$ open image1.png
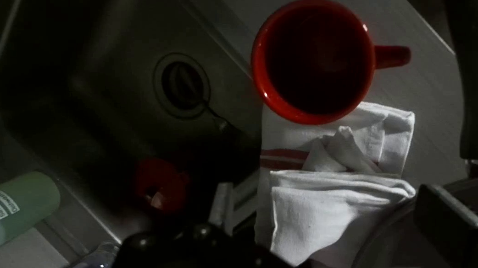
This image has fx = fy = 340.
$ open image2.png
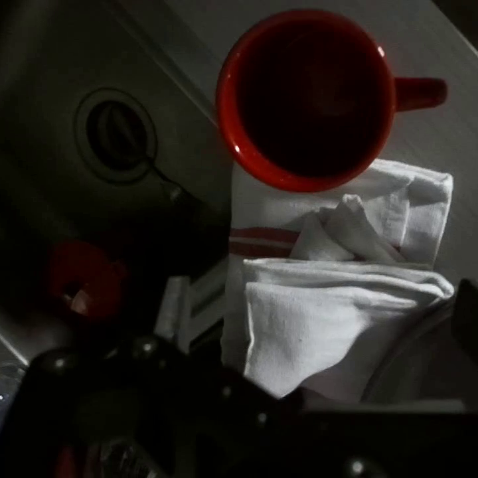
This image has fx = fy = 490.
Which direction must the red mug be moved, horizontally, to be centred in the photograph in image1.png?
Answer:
left
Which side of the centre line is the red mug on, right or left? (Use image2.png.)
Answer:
right
